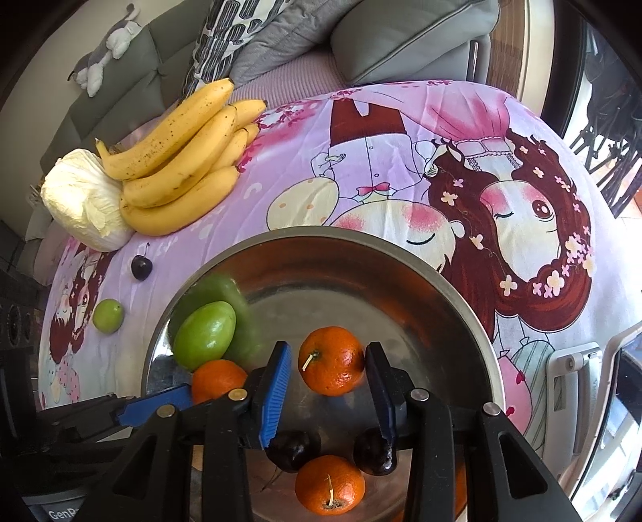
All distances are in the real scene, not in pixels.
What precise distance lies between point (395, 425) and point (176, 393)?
0.136 meters

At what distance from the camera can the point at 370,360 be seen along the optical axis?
0.359 feet

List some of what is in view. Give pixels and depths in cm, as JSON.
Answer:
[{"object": "tangerine", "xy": [330, 360], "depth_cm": 11.3}, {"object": "green mango", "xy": [204, 335], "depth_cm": 14.5}, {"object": "steel bowl", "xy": [458, 300], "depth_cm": 10.9}]

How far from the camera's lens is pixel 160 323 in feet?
0.518

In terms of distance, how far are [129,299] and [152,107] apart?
1.072 metres

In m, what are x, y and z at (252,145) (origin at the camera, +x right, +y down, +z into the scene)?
(-0.093, -0.175, 0.270)

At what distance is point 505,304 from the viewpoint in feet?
0.411

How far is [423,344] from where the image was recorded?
5.13 inches

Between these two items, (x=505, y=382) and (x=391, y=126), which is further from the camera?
(x=391, y=126)

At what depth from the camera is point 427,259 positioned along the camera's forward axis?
15.1 centimetres

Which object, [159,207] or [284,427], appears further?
[159,207]

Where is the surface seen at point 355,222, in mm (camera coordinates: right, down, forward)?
(21, -43, 171)

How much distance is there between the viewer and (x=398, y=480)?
0.350 feet

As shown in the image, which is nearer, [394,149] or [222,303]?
[222,303]

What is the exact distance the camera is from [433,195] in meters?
0.166

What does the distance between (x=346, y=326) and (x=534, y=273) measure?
0.137 m

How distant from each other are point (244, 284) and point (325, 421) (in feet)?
0.355

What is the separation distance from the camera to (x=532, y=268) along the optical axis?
0.126 m
